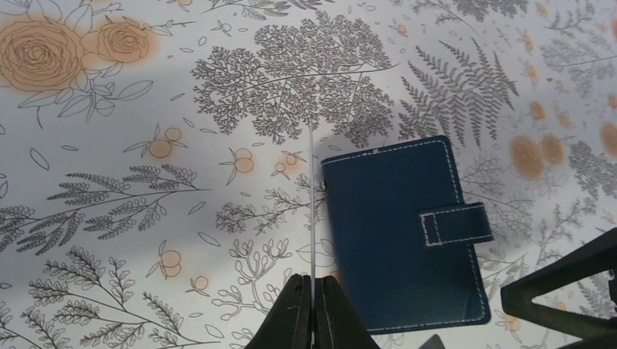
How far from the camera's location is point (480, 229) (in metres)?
0.175

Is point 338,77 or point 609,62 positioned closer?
point 338,77

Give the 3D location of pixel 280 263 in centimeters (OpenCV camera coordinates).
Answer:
(-1.6, 5.2, 19.1)

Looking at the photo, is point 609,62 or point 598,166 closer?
point 598,166

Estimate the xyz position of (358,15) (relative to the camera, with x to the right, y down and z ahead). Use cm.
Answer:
(4.0, -12.7, 26.0)

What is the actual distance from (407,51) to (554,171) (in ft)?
0.593

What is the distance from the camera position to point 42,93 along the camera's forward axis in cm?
16.7

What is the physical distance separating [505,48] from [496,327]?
0.257m

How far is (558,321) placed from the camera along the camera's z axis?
0.572ft

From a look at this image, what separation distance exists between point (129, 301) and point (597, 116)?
46.2cm

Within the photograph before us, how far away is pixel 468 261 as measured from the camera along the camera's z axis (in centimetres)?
17.5

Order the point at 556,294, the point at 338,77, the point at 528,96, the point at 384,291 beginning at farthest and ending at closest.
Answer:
the point at 528,96 > the point at 556,294 > the point at 338,77 > the point at 384,291

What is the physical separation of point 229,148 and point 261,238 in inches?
2.23

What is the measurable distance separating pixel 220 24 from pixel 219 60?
1.04 inches

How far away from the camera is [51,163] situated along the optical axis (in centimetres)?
16.1

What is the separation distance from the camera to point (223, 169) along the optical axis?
0.192 metres

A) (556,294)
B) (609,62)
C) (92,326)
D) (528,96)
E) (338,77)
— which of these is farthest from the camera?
(609,62)

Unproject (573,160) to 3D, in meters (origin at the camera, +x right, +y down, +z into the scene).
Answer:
(0.259, -0.014, 0.319)

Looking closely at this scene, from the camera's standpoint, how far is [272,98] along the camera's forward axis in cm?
21.5

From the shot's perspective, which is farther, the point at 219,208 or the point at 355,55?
the point at 355,55

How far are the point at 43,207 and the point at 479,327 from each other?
0.277m

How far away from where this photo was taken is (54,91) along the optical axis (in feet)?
0.555

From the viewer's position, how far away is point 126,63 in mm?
186
